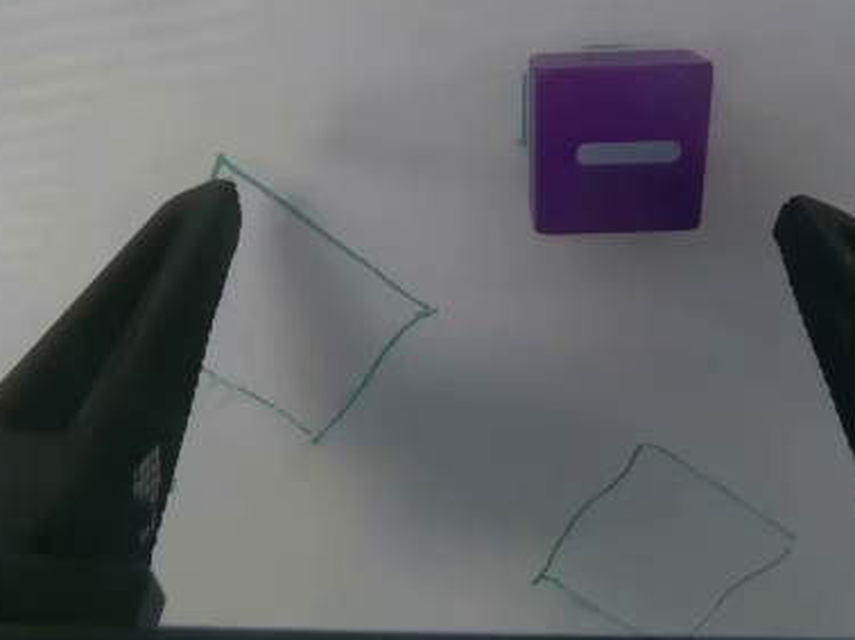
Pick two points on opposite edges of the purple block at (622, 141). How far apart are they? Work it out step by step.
Physical size: about 3.0 cm
Opposite edges: (530, 141), (706, 141)
Apparent size = 706 - 530 = 176 px
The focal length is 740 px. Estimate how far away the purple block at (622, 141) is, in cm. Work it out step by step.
Depth = focal length * physical size / apparent size = 740 * 3.0 / 176 = 12.6 cm
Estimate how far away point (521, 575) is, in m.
0.184
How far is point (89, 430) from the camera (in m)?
0.076
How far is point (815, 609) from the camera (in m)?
0.187
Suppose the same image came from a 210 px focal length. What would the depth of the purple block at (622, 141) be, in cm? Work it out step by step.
Depth = focal length * physical size / apparent size = 210 * 3.0 / 176 = 3.6 cm
